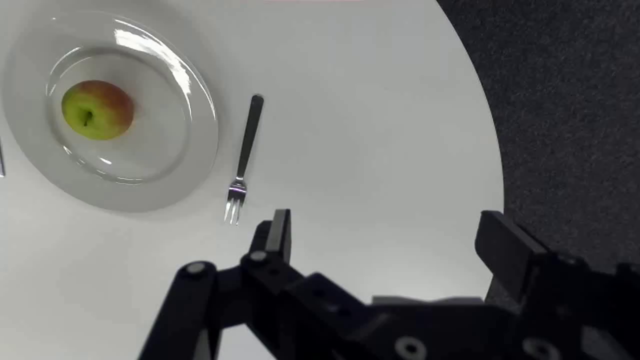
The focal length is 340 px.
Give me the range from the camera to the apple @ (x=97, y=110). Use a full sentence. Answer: The camera's distance to the apple @ (x=97, y=110) comes out to 14.7 in.
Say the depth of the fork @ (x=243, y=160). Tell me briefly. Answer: The fork @ (x=243, y=160) lies at roughly 18.7 in from the camera.
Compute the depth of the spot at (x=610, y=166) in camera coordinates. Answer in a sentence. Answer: The range from the camera to the spot at (x=610, y=166) is 54.4 in.
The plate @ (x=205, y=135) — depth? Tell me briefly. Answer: Measured from the camera, the plate @ (x=205, y=135) is 17.5 in away.
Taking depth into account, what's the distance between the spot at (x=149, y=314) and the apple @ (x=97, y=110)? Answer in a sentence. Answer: The distance from the spot at (x=149, y=314) to the apple @ (x=97, y=110) is 14.8 in.
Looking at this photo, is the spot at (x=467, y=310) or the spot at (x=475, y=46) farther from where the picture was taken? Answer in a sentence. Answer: Of the spot at (x=467, y=310) and the spot at (x=475, y=46), the more remote from the camera is the spot at (x=475, y=46).
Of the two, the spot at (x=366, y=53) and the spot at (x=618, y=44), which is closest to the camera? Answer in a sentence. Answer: Between the spot at (x=366, y=53) and the spot at (x=618, y=44), the one more in the foreground is the spot at (x=366, y=53).
